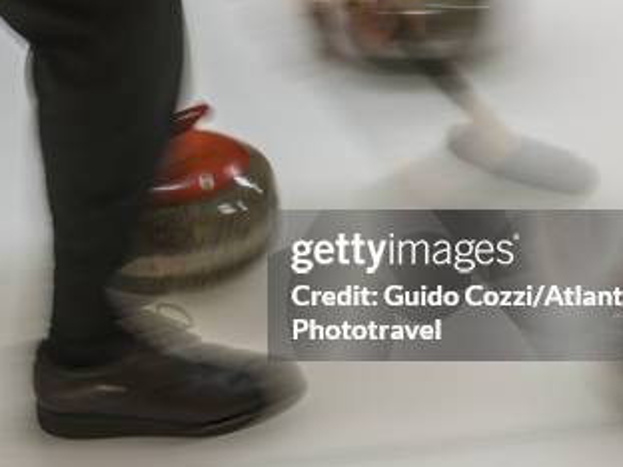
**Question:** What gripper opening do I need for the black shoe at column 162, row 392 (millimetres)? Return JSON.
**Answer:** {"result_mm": 104}

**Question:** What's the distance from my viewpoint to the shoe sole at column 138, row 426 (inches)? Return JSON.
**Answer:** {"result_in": 88.6}

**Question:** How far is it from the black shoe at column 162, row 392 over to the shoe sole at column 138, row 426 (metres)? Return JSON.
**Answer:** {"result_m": 0.053}

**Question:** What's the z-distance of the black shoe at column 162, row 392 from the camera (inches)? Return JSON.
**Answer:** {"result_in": 87.8}

